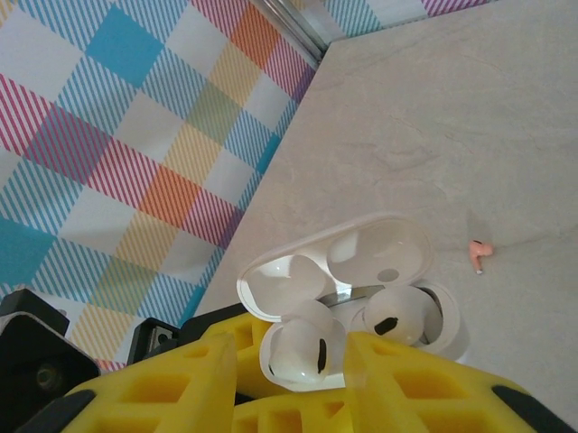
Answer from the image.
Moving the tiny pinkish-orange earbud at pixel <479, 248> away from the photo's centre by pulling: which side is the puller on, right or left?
right
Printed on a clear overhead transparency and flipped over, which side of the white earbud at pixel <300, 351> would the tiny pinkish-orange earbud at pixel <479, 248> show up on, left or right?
left
